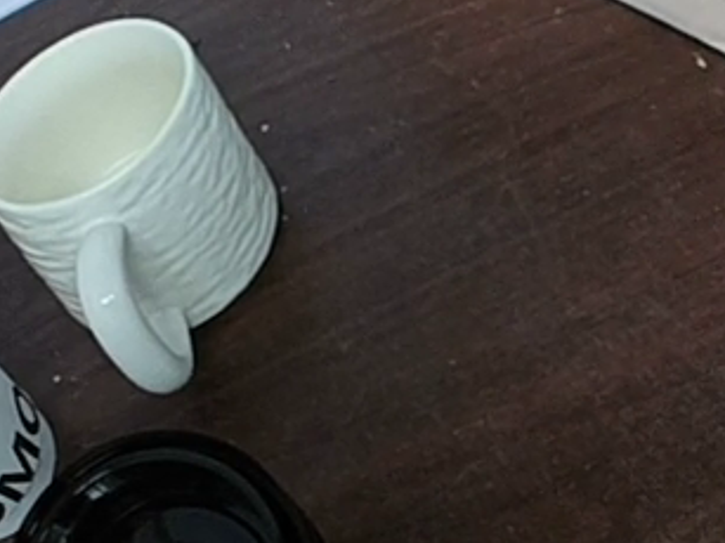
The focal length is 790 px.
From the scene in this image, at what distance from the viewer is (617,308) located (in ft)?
0.894

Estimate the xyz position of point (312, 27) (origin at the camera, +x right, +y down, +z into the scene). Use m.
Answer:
(-0.026, -0.124, 0.391)

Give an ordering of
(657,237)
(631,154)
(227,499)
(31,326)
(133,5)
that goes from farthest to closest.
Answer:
(133,5) > (31,326) > (631,154) > (657,237) > (227,499)

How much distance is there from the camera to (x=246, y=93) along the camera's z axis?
37.5cm

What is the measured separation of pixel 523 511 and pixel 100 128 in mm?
219

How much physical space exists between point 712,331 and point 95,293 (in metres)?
0.206

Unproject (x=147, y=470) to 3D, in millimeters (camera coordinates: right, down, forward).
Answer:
(-59, 54, 208)

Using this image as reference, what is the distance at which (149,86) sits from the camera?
0.970ft

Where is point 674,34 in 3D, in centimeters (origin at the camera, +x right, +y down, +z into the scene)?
(14.4, -11.1, 33.8)

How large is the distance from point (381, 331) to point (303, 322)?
3.1cm

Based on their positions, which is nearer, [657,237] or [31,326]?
[657,237]

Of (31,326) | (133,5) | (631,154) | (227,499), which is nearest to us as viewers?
(227,499)

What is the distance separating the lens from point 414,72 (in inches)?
14.06

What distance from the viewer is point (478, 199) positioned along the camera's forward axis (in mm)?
311

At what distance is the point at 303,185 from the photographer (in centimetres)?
33.5

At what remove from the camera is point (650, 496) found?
23.5 centimetres

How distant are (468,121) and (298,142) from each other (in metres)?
0.076

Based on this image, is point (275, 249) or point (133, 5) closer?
point (275, 249)

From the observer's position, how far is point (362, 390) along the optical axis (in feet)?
0.911

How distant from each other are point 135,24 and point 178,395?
140 millimetres

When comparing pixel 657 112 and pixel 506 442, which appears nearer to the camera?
pixel 506 442

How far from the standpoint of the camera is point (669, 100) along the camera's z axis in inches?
12.49

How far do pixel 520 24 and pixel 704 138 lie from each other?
4.25 inches
